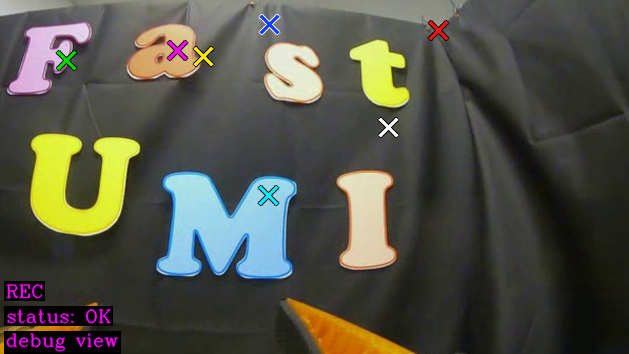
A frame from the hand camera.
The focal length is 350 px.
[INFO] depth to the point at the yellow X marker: 96 centimeters
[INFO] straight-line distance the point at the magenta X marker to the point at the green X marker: 37 centimeters
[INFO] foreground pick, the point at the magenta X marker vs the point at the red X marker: The point at the magenta X marker
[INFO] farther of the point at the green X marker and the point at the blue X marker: The point at the blue X marker
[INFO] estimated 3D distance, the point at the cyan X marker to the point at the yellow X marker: 53 centimeters
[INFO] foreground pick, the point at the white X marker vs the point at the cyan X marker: The point at the cyan X marker
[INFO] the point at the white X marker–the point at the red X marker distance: 61 centimeters
